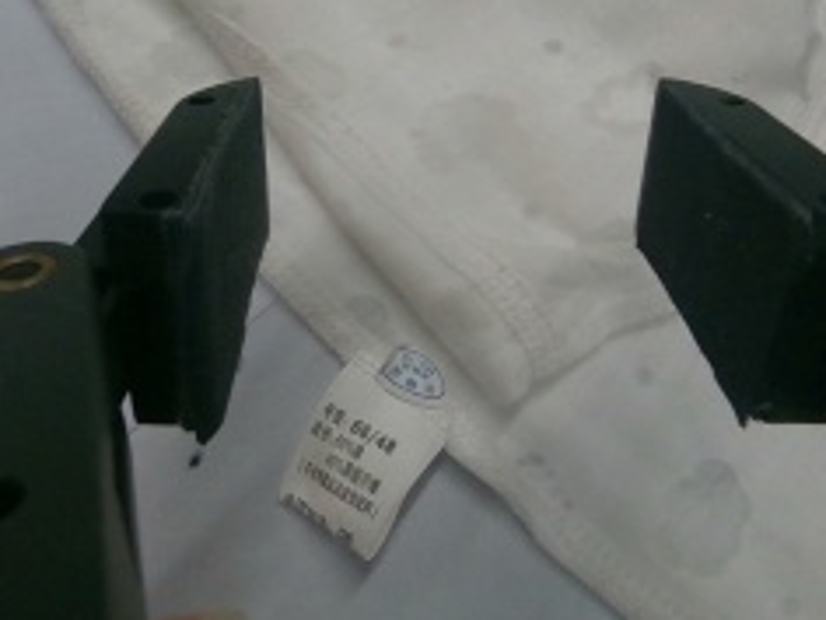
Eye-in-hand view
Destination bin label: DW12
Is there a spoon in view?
No, there isn't.

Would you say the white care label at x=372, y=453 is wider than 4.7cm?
No

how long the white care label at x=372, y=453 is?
close to 3.4cm

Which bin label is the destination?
DW12

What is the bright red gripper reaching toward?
The gripper is black rather than red, and it is over a pale cloth garment or fabric.

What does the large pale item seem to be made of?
Soft woven or knit fabric

